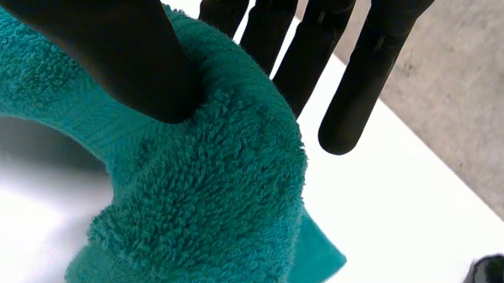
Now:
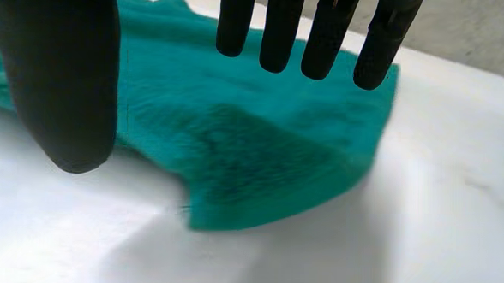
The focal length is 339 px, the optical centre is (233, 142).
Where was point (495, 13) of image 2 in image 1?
[497, 144]
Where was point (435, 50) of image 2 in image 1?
[436, 148]
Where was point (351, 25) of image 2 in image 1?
[381, 93]
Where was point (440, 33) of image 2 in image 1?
[447, 137]
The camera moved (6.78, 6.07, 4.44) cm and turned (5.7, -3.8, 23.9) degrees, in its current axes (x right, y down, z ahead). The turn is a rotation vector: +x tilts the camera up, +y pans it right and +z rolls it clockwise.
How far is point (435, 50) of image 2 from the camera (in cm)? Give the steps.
Match in image 1: (436, 148)
Lens distortion: small
Corrected for the turn = (436, 148) rotated by (-5.7, 3.8, -23.9) degrees = (457, 91)
Disparity in y = 91 - 50 = 41 px
Pixels from centre = 91 - 142 = -51 px
Depth = (focal length * move down - pixels from centre * move ahead) / disparity = (339 * 6.07 - (-51) * 4.44) / 41 = (2057.73 - (-226.44)) / 41 = 2284.17 / 41 = 55.7 cm
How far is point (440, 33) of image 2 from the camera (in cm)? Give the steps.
Match in image 1: (447, 137)
Lens distortion: small
Corrected for the turn = (447, 137) rotated by (-5.7, 3.8, -23.9) degrees = (463, 76)
Disparity in y = 76 - 33 = 43 px
Pixels from centre = 76 - 142 = -66 px
Depth = (focal length * move down - pixels from centre * move ahead) / disparity = (339 * 6.07 - (-66) * 4.44) / 43 = (2057.73 - (-293.04)) / 43 = 2350.77 / 43 = 54.7 cm
